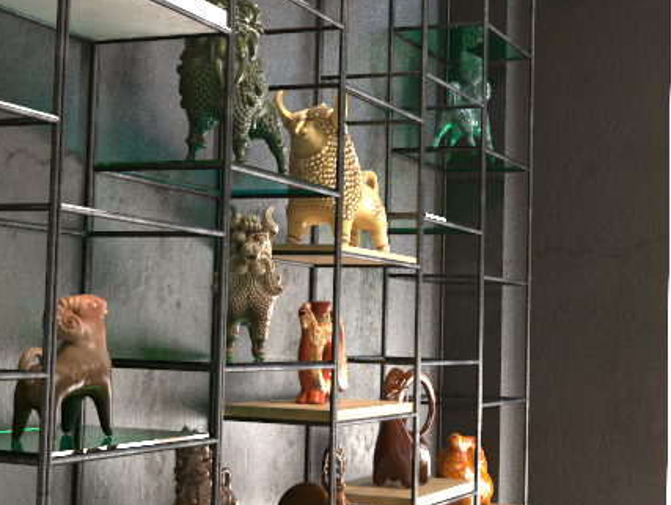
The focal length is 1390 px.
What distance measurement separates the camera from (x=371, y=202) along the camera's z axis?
3.08 m

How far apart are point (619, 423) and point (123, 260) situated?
2270mm

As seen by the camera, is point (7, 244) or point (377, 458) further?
point (377, 458)

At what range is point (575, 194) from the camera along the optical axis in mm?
4416

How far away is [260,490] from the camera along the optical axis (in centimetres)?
304

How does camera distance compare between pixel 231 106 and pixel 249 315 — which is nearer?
pixel 231 106

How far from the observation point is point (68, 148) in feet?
7.65

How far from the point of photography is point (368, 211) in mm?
3082

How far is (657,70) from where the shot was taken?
4344 mm

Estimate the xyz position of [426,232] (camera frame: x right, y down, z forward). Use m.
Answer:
(0.24, -0.06, 3.72)

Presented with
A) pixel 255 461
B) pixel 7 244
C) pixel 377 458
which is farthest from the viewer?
pixel 377 458

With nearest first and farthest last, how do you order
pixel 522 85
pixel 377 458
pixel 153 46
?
pixel 153 46
pixel 377 458
pixel 522 85

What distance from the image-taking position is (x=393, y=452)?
3.36 meters

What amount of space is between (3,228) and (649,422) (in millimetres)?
2647

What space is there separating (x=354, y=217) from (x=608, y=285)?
5.02 ft

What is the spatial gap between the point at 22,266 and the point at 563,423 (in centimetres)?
254

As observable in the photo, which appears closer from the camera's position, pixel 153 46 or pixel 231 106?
pixel 231 106

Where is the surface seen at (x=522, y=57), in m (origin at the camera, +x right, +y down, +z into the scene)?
(0.56, -0.58, 4.16)

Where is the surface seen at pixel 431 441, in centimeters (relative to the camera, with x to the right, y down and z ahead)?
(28, 56, 414)

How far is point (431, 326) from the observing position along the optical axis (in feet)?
13.6

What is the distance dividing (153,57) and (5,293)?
633 millimetres

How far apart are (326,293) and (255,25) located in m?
1.03

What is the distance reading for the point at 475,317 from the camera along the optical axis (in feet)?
13.8
